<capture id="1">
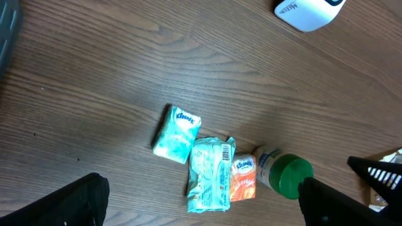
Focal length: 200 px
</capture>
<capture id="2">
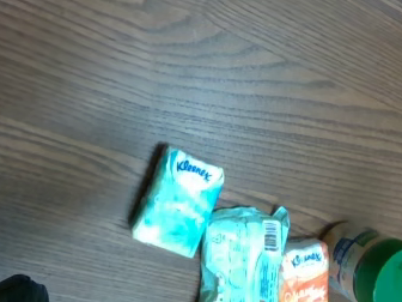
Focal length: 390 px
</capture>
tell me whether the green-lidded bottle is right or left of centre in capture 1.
right
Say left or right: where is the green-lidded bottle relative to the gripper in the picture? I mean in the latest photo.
right
